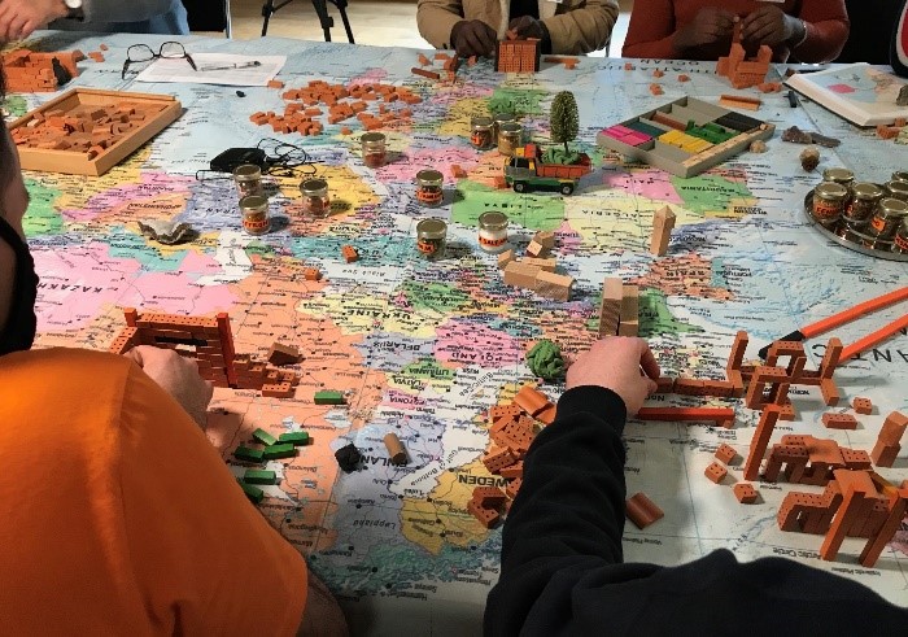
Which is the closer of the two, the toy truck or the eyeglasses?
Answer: The toy truck.
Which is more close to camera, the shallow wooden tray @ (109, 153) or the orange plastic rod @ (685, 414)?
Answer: The orange plastic rod.
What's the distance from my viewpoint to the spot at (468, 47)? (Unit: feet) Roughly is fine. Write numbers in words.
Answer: Seven feet.
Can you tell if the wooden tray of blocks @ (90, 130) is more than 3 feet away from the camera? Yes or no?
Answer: Yes.
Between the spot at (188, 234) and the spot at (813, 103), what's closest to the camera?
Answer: The spot at (188, 234).
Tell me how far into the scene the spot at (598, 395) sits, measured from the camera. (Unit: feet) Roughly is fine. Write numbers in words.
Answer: Four feet.
